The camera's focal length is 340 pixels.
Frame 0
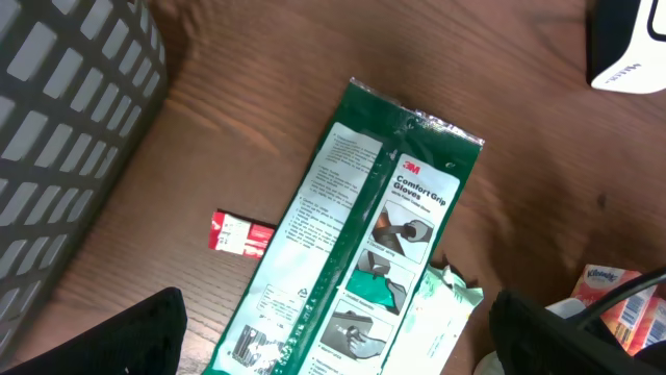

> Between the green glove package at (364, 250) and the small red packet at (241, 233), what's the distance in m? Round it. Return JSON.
{"value_m": 0.11}
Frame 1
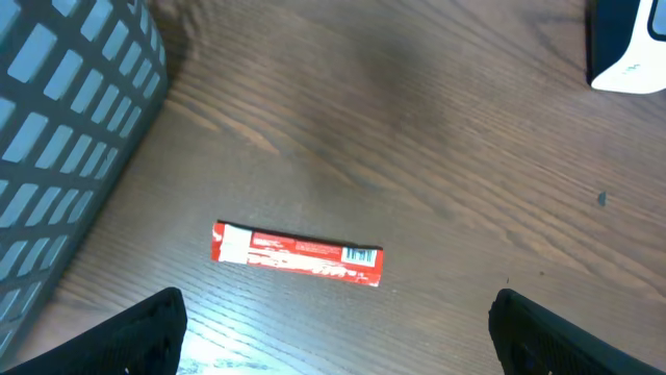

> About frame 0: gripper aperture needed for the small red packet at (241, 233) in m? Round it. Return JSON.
{"value_m": 0.03}
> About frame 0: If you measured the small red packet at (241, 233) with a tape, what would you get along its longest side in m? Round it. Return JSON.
{"value_m": 0.05}
